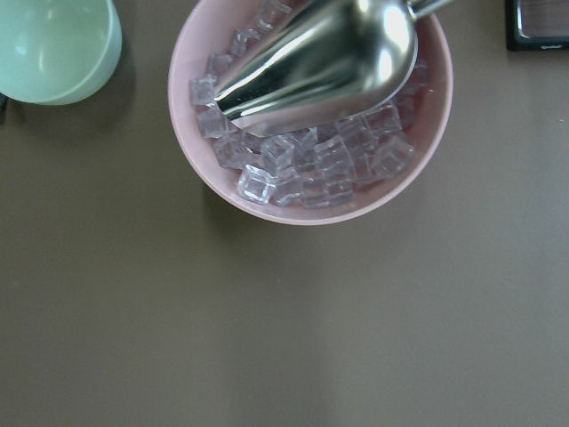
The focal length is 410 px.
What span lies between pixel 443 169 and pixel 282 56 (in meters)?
0.179

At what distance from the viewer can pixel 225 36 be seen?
0.335m

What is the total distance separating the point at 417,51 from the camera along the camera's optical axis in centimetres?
28.4

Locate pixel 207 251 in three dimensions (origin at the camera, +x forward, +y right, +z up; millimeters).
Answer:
(386, -73, -37)

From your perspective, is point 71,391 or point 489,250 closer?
point 489,250

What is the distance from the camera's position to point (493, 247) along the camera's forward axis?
35.7 cm

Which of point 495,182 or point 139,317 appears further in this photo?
point 139,317

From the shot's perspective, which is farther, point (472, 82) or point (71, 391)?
point (71, 391)

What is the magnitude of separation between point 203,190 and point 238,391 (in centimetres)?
18.8

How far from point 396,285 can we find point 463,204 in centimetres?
9.2

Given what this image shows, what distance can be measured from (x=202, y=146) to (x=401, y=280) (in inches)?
8.11

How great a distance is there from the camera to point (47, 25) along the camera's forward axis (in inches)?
15.92

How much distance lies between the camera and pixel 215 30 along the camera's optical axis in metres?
0.325

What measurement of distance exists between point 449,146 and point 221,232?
0.221 meters

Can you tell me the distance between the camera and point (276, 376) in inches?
14.60

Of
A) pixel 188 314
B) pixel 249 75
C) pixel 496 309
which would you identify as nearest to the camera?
pixel 249 75

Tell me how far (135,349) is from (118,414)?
6.3cm

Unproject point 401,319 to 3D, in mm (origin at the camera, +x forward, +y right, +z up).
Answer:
(362, 102, -95)

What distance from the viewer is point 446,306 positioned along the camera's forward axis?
0.358 m

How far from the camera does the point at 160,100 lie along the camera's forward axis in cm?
40.1

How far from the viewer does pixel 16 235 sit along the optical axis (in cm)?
41.0

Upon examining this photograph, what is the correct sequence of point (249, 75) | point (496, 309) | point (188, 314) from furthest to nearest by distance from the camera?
1. point (188, 314)
2. point (496, 309)
3. point (249, 75)

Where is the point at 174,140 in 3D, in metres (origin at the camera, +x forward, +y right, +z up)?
(0.397, -0.107, 0.069)
